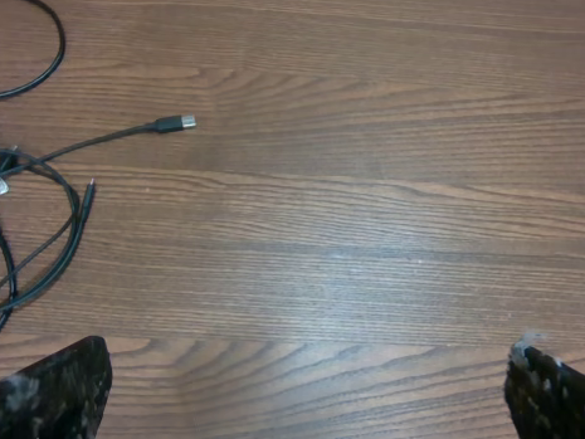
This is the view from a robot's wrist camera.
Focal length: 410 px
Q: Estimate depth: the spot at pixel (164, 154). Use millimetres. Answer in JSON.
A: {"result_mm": 415}
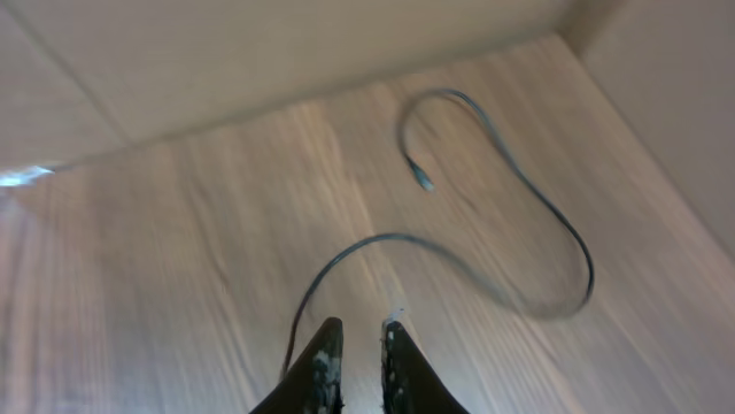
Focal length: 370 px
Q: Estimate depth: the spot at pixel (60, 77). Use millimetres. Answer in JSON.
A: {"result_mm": 327}
